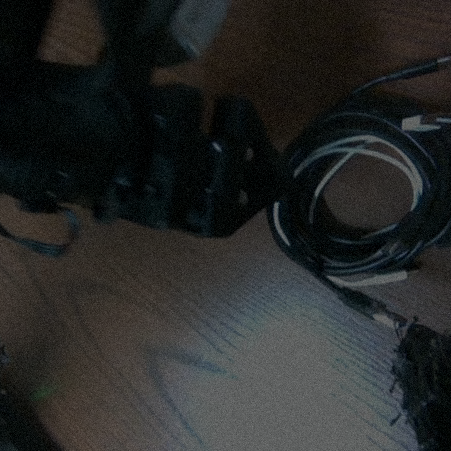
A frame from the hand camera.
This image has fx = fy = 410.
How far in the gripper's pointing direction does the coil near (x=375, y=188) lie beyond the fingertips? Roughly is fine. Approx. 175 millimetres.
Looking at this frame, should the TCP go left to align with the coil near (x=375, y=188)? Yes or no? No.
